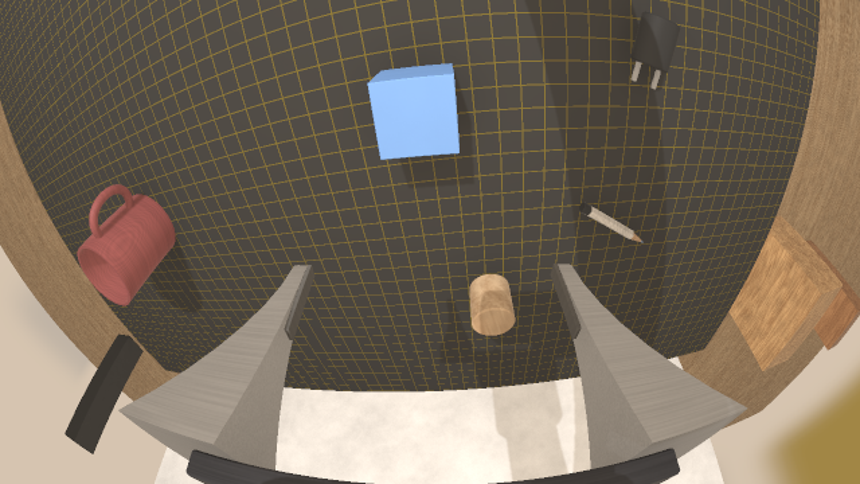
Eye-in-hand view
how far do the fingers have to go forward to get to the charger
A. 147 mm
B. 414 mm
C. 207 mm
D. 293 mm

A.

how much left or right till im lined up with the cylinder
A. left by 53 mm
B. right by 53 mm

B.

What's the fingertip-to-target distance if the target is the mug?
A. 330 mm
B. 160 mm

A.

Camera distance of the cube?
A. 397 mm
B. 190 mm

B.

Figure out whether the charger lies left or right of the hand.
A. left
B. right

B.

